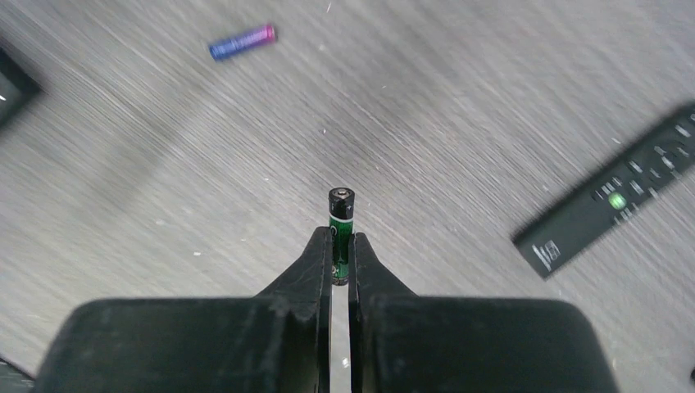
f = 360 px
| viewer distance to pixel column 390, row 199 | 0.257 m. |
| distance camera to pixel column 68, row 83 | 0.236 m. |
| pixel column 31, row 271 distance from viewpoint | 0.265 m. |
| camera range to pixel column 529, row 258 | 0.258 m. |
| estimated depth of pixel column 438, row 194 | 0.256 m. |
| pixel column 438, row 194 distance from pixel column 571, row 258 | 0.108 m. |
